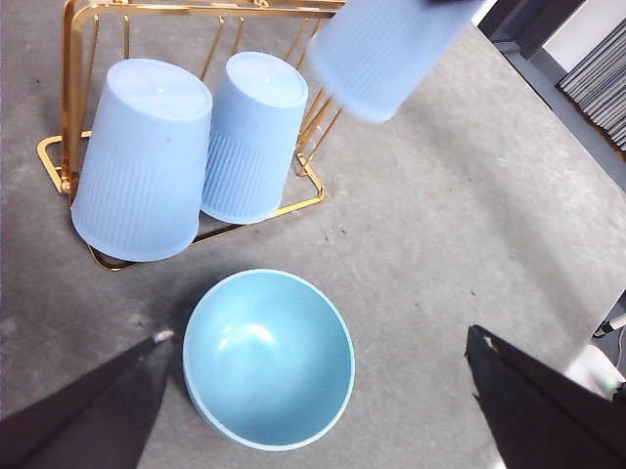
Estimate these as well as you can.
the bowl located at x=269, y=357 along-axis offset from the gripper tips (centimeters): 18.1
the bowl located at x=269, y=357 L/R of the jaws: left
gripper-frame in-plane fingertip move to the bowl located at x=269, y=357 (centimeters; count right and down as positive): (-4.0, 13.6)
